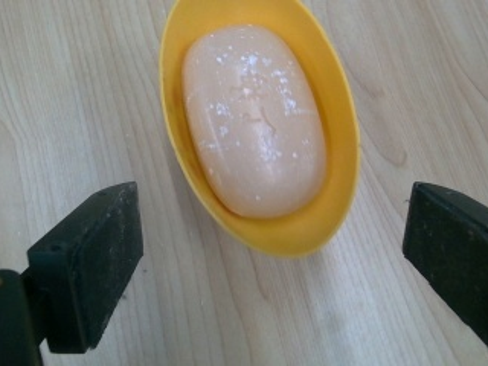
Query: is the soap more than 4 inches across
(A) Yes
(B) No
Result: B
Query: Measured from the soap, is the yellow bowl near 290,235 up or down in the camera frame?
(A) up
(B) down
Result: B
